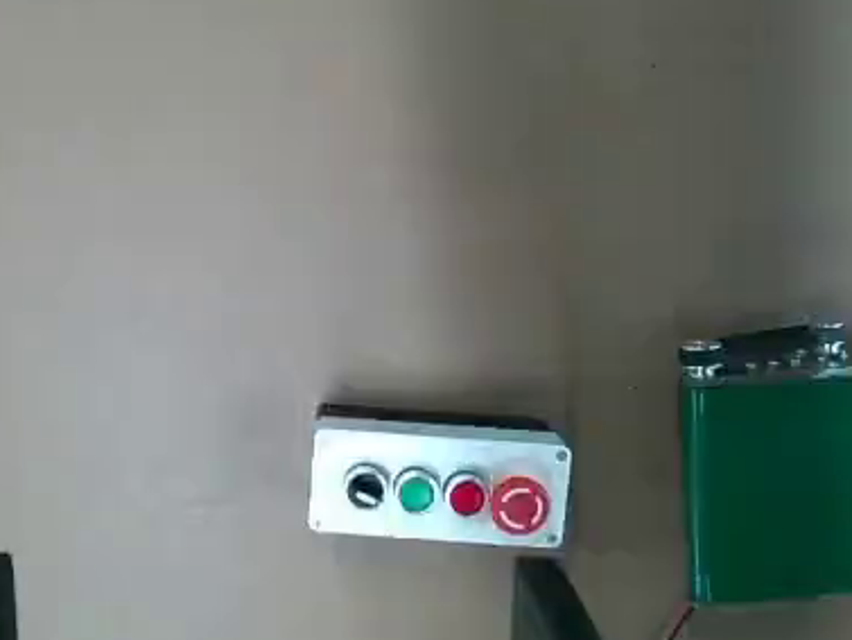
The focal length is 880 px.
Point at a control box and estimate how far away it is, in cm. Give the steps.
Pixel: (441, 500)
Endpoints: (311, 467), (570, 488)
Size in pixels = √((570 − 311)² + (488 − 467)²) = 260 px
Physical size ≈ 17.2 cm
Distance = focal length × physical size ÷ size in pixels = 880 × 17.2 ÷ 260 = 58.2 cm
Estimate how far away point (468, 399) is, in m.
0.644
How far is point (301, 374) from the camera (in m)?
0.643
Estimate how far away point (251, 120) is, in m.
0.623
